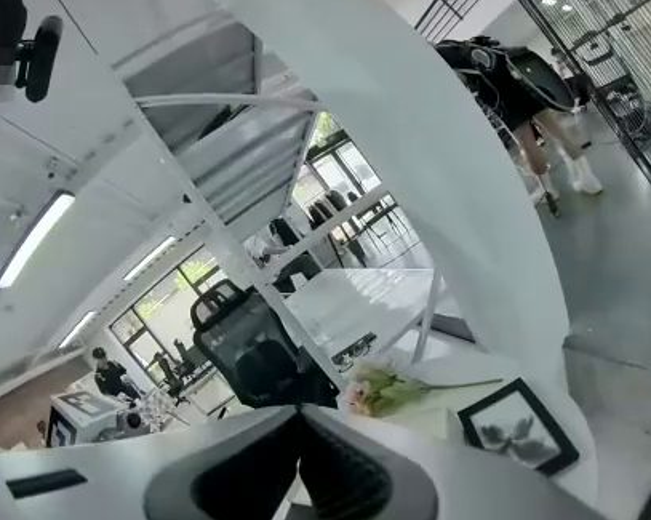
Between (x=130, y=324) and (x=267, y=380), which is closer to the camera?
(x=267, y=380)

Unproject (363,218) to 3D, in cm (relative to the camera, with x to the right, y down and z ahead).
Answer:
(62.4, -67.9, 392.8)

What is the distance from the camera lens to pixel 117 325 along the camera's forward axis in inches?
157.70

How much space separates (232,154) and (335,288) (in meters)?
1.149

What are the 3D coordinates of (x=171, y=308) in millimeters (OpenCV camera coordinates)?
(-3103, 922, 4254)

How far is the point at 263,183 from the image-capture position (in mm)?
1373

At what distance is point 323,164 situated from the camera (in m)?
4.915

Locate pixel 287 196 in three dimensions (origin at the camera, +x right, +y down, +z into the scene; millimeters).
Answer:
(-322, -550, 2029)

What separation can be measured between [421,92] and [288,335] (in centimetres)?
114.7

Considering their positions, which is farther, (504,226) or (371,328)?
(371,328)

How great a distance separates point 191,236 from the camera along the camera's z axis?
456.7cm

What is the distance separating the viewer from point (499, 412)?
0.272 m

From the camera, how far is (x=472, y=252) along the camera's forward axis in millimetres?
549

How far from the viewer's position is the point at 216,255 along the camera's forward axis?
448.4 cm

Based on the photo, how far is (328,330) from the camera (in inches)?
43.91

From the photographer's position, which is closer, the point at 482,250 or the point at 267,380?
the point at 482,250

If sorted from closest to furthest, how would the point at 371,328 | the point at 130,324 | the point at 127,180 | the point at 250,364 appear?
the point at 371,328 < the point at 250,364 < the point at 127,180 < the point at 130,324

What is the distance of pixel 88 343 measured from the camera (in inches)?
147.63

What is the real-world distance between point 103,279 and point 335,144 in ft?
17.062

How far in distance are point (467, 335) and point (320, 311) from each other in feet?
2.717

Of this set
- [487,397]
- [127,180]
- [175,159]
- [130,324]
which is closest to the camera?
[487,397]

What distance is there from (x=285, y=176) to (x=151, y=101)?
1.027m

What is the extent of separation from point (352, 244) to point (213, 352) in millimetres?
2991
